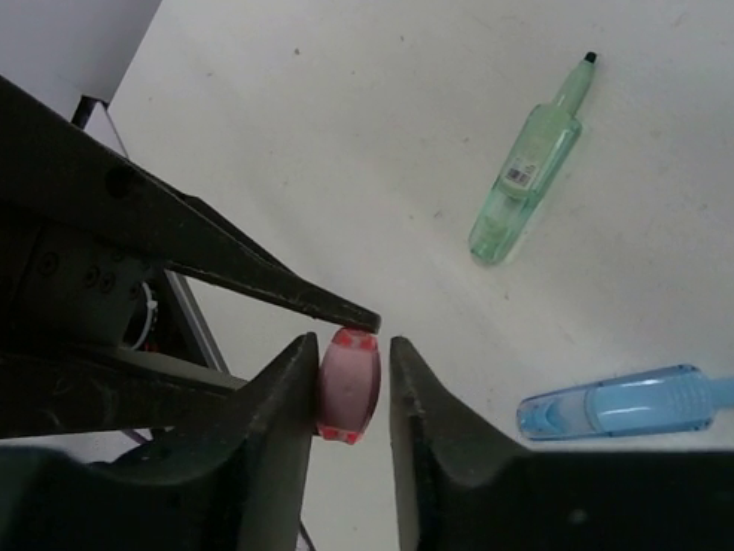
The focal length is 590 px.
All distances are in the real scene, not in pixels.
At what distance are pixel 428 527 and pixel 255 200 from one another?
1.363ft

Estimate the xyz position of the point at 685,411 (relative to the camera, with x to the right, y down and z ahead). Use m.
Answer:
(0.128, 0.055, 0.229)

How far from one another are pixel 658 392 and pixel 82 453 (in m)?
0.530

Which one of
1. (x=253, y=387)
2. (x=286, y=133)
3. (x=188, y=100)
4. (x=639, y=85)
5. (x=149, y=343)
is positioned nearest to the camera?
(x=253, y=387)

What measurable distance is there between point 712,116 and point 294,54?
30.7 cm

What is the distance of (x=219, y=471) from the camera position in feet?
0.214

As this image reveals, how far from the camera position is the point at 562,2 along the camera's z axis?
30.6 cm

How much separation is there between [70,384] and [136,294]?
2.57 inches

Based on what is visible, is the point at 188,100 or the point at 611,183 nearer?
the point at 611,183

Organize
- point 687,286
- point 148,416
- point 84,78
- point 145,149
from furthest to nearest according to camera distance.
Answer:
point 84,78 > point 145,149 > point 687,286 > point 148,416

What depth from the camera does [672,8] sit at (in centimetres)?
26.8

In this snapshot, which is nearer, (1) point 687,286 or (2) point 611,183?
(1) point 687,286

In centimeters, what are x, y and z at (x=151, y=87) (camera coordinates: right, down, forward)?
(-22.3, -19.5, 60.8)

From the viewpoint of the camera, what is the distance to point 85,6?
0.628 meters

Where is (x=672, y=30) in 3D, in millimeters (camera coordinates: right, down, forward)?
(141, -113, 266)

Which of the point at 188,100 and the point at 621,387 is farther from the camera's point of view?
the point at 188,100

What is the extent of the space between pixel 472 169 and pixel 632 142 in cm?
8.7

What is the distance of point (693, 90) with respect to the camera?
0.841ft

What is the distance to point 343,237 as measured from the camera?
1.272 ft

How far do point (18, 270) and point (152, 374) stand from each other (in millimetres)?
41

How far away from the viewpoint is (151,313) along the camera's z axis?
1.658 feet

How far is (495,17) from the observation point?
0.334 meters

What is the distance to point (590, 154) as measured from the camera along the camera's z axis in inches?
11.16
